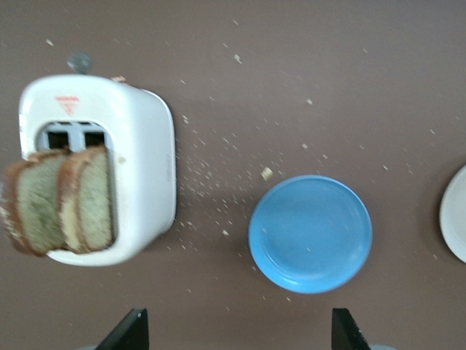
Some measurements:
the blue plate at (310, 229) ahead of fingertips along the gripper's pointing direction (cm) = 35.8
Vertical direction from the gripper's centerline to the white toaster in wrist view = up
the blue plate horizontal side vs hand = right
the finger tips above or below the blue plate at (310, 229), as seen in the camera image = below
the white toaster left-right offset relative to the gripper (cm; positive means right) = -19.1
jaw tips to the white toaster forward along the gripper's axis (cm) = 18.6
